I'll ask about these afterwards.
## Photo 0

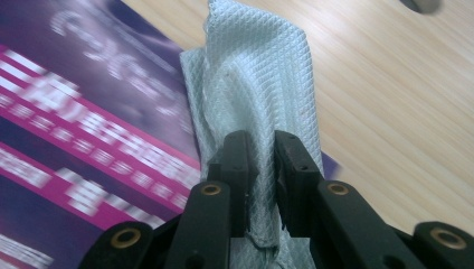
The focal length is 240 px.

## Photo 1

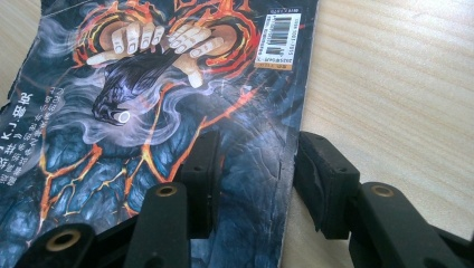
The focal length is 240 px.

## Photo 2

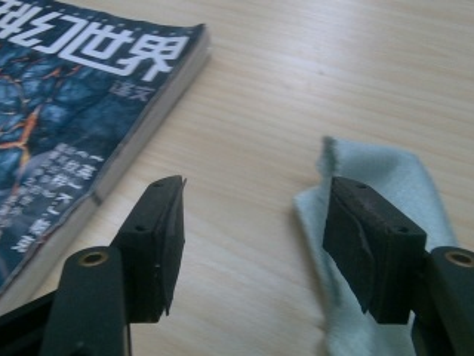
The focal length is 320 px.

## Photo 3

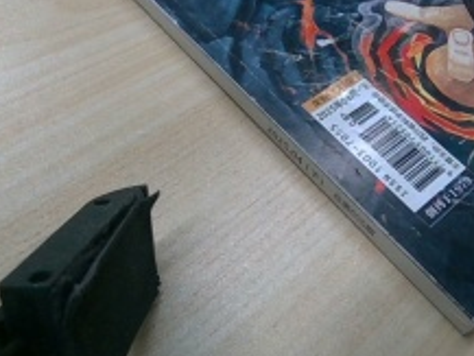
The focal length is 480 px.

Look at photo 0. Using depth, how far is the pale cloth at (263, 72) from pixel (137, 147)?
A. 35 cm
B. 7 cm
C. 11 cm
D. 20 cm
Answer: B.
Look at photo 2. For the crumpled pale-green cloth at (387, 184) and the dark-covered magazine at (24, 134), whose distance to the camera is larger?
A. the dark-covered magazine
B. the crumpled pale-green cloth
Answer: A.
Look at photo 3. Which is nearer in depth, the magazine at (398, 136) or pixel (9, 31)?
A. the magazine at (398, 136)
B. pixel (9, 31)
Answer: A.
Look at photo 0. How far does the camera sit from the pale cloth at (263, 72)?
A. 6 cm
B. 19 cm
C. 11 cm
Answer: C.
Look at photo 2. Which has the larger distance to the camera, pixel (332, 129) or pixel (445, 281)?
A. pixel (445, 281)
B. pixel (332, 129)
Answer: B.
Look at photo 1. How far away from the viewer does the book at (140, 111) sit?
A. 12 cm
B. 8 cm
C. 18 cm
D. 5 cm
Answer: A.
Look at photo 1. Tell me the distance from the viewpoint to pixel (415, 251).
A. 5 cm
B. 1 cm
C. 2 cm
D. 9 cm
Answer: A.
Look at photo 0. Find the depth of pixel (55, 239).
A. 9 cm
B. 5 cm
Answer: A.
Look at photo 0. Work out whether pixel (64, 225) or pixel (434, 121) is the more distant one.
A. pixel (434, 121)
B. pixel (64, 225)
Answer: A.
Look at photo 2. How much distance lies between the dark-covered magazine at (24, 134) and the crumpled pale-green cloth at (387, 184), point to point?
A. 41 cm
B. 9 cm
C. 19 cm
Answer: C.
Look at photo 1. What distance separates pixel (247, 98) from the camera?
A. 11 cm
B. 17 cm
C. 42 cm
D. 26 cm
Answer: A.
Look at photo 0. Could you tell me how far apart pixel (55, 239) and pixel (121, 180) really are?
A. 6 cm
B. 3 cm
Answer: B.
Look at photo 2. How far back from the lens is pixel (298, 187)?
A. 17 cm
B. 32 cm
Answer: A.
